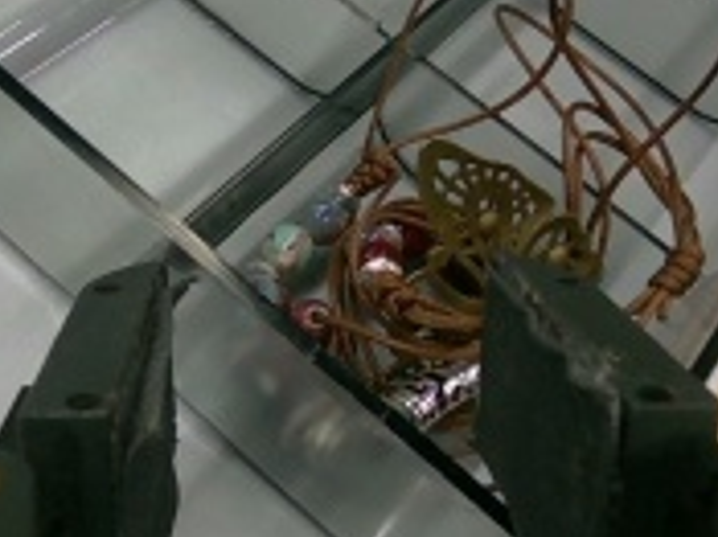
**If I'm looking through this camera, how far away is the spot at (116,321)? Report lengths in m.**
0.069

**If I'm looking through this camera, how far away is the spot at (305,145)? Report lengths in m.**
0.147

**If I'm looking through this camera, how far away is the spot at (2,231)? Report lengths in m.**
0.141

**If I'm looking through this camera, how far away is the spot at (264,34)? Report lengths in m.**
0.166

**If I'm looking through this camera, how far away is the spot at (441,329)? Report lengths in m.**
0.120

